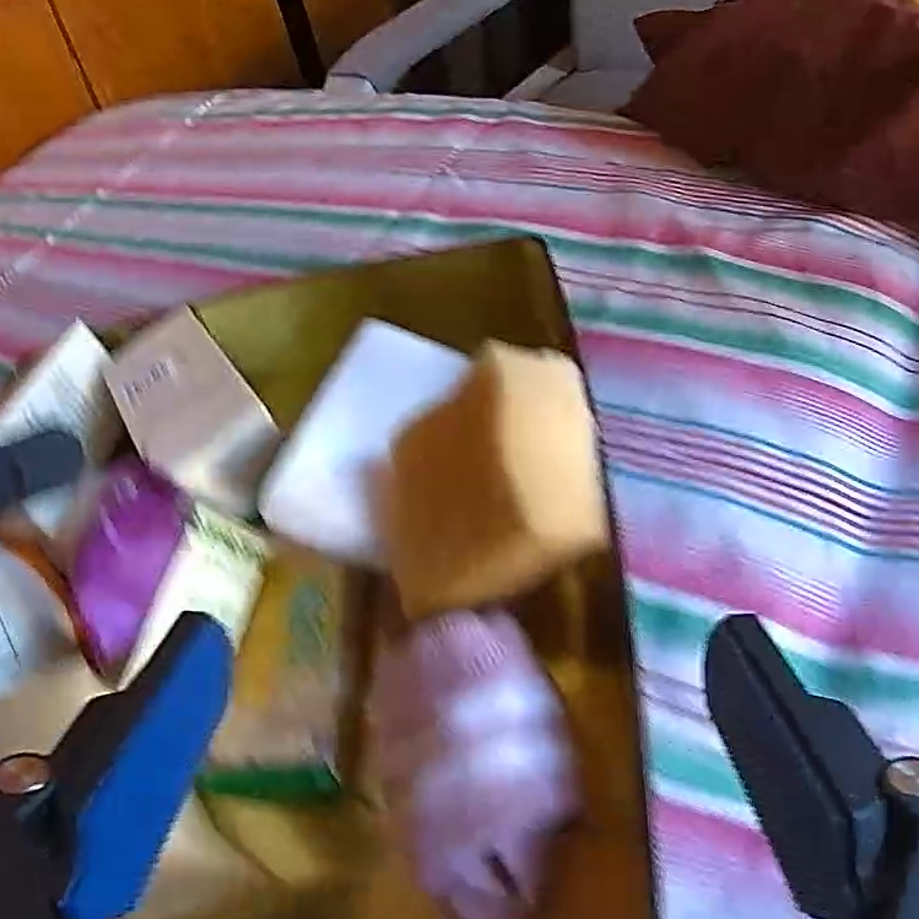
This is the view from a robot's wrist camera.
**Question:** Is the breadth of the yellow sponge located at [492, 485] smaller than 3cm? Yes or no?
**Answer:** No.

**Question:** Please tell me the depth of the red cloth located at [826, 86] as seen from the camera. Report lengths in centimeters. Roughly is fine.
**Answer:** It's 31cm away.

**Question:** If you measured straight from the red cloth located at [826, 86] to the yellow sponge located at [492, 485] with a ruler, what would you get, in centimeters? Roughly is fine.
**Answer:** The distance is about 27cm.

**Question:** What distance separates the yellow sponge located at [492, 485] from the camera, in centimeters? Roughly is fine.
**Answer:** It's about 20cm away.

